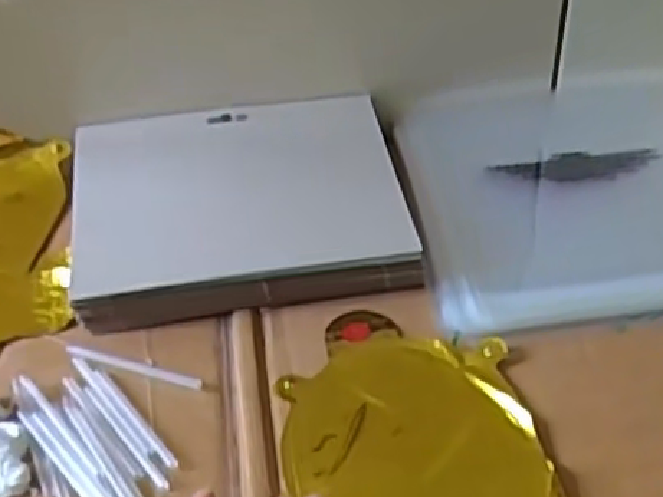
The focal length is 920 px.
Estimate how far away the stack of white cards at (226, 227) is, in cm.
55.0
